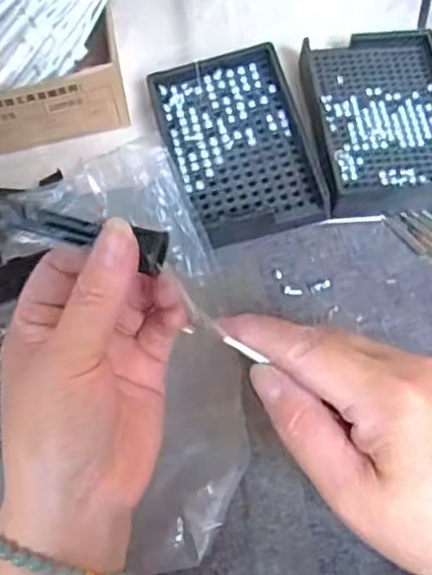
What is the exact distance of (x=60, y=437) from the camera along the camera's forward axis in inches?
9.47

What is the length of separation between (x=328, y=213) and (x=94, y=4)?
0.703 ft

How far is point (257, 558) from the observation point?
32.8 centimetres

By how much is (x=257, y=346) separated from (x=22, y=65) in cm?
31.5

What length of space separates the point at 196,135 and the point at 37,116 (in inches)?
4.09

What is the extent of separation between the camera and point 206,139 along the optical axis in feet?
1.48

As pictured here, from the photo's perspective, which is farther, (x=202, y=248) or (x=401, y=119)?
(x=401, y=119)

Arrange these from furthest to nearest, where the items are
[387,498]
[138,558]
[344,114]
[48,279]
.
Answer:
1. [344,114]
2. [138,558]
3. [48,279]
4. [387,498]

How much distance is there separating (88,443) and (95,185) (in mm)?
207

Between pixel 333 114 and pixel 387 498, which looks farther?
pixel 333 114

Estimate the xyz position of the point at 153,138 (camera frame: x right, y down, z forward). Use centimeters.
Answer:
(-3.7, -8.8, 40.7)

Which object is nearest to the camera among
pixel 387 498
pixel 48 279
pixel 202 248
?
pixel 387 498

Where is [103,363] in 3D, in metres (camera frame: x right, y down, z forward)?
(-0.043, 0.029, 0.254)

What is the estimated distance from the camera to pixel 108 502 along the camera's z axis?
250 millimetres

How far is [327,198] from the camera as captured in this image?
410 millimetres

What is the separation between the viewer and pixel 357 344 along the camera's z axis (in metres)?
0.24

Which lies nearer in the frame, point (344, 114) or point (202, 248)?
point (202, 248)

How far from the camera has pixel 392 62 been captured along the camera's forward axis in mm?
473

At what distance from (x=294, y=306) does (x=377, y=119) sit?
0.468 feet

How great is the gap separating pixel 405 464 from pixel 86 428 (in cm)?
11.2

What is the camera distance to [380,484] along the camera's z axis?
22.6cm

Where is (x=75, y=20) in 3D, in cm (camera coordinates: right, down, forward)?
(-9.5, -18.0, 46.8)

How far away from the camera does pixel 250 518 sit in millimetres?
337
